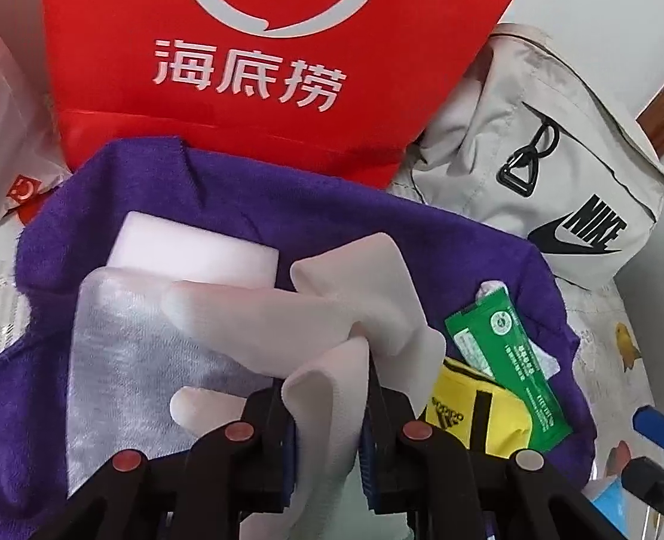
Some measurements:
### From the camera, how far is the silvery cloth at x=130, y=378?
I'd say 12.5cm.

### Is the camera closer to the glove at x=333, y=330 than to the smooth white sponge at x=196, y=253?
yes

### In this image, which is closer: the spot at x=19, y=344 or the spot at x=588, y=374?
The spot at x=19, y=344, it seems.

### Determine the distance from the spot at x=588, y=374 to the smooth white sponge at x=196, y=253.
Close to 36.4cm.

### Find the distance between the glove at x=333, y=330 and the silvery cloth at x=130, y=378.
I'd say 8.9cm.

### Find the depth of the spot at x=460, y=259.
About 26.8cm from the camera.

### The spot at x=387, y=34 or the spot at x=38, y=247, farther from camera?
Probably the spot at x=387, y=34.

